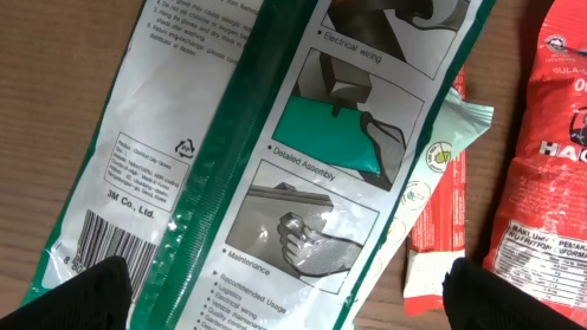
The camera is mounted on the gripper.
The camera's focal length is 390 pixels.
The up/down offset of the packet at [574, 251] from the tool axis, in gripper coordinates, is 4.3cm down.
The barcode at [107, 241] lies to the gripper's left.
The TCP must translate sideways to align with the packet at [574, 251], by 12.7cm to the right.
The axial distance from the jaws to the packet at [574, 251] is 5.8cm.
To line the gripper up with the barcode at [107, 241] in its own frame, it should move 7.6cm to the left and 3.9cm down.
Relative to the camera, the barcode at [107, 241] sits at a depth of 16.5cm.
